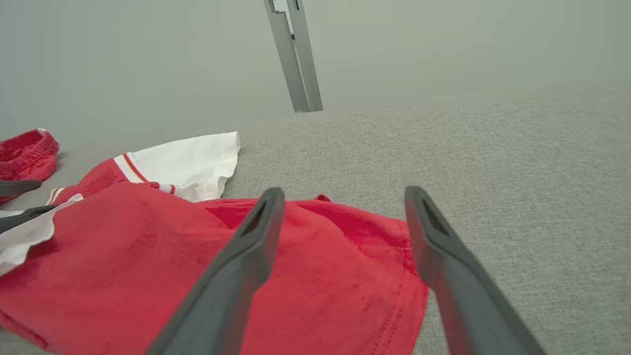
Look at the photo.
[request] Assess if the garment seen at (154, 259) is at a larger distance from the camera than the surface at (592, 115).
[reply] no
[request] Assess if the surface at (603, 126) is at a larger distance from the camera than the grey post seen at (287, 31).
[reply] no
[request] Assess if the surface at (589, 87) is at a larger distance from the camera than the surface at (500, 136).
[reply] yes
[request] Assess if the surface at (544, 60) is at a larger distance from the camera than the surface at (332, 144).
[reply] yes
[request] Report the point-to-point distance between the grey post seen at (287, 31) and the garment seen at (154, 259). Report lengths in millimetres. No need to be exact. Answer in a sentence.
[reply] The vector from the grey post seen at (287, 31) to the garment seen at (154, 259) has a length of 596 millimeters.
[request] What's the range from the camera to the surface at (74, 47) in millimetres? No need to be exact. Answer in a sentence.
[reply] Relative to the camera, the surface at (74, 47) sits at a depth of 751 millimeters.
